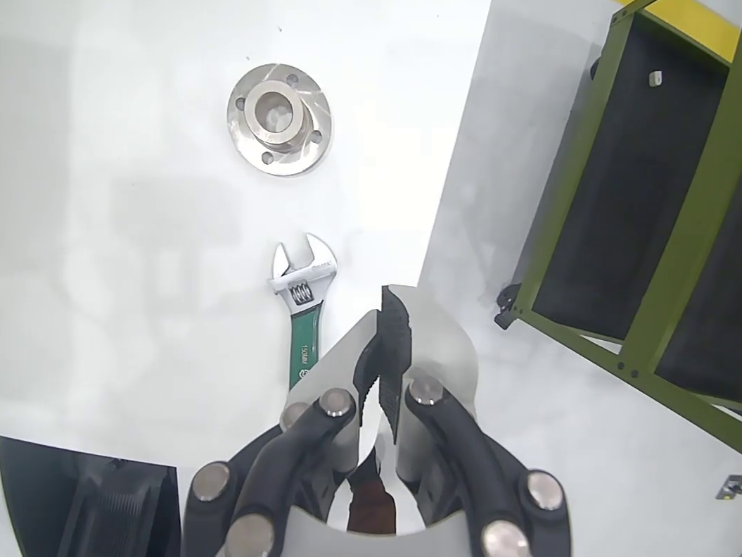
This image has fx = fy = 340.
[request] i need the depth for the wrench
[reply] 8.3 in.
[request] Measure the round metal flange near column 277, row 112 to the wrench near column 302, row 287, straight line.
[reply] 3.8 in.
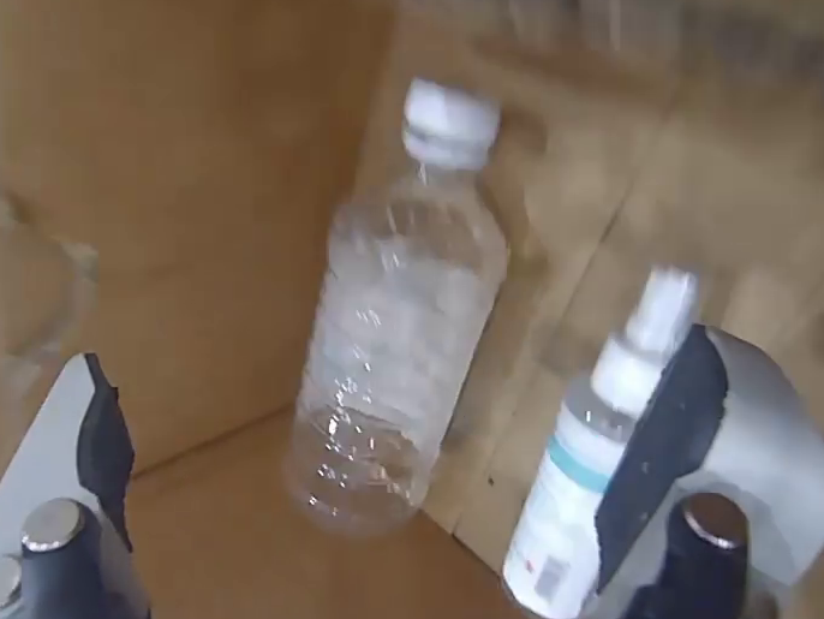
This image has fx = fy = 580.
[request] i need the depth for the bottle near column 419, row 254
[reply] 7.9 in.
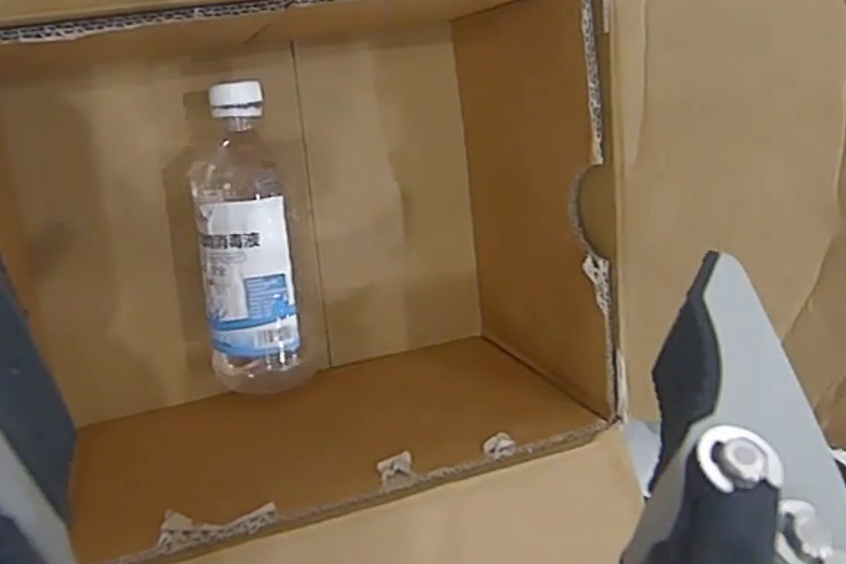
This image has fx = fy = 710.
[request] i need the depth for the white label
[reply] 14.6 in.
